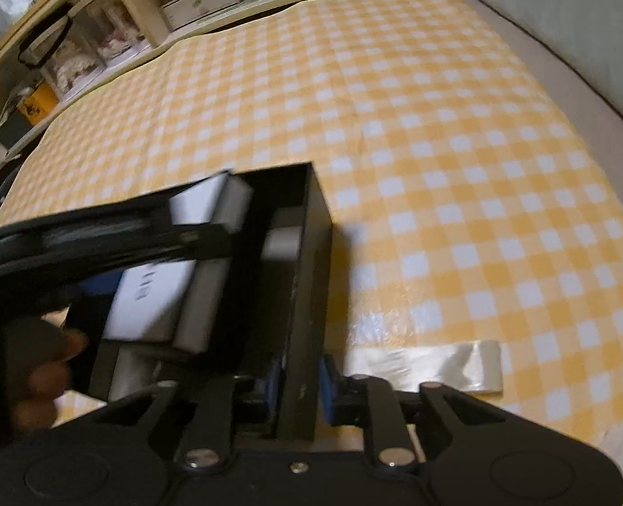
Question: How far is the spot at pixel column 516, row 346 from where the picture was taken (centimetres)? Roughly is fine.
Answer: About 18 cm

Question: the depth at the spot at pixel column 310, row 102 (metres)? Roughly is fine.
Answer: About 0.35 m

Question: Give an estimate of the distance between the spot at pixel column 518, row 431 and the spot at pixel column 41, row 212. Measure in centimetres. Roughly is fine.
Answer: About 62 cm

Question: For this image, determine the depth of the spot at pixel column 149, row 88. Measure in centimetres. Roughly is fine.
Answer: About 49 cm

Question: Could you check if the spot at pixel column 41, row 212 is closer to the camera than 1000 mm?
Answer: Yes

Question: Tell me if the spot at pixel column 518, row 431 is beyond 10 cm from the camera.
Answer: No

